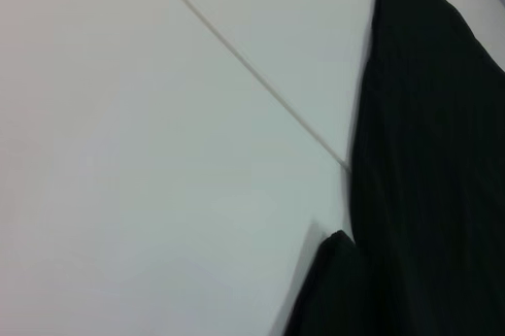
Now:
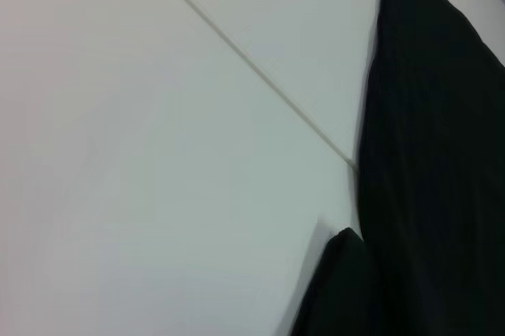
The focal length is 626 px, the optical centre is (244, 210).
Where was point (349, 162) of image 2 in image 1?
[343, 163]
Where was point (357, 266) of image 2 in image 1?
[348, 268]
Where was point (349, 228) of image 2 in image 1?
[342, 230]
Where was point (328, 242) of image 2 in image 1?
[321, 244]
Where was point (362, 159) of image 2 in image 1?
[355, 161]
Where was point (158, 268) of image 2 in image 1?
[157, 274]
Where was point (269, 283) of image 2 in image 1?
[264, 287]
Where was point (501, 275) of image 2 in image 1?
[487, 274]
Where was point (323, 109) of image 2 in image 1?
[317, 111]
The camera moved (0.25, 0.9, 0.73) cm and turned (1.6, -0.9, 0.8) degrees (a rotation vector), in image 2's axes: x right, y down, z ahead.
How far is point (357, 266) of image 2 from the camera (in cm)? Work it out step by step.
Same point in image 1: (348, 268)
Lens distortion: small
Without the rotation = (348, 268) rotated by (-1.6, 0.9, -0.8) degrees = (359, 284)
Parallax in y = 284 - 266 = 18 px
Pixels from centre = 284 - 210 = 74 px
Depth = (focal length * move down - pixels from centre * move ahead) / parallax = (626 * 0.9 - 74 * 0.73) / 18 = (563.4 - 54.02) / 18 = 509.38 / 18 = 28.3 cm
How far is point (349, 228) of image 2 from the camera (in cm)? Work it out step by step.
Same point in image 1: (342, 230)
Lens distortion: small
Without the rotation = (342, 230) rotated by (-1.6, 0.9, -0.8) degrees = (353, 246)
Parallax in y = 246 - 228 = 18 px
Pixels from centre = 246 - 210 = 36 px
Depth = (focal length * move down - pixels from centre * move ahead) / parallax = (626 * 0.9 - 36 * 0.73) / 18 = (563.4 - 26.28) / 18 = 537.12 / 18 = 29.8 cm
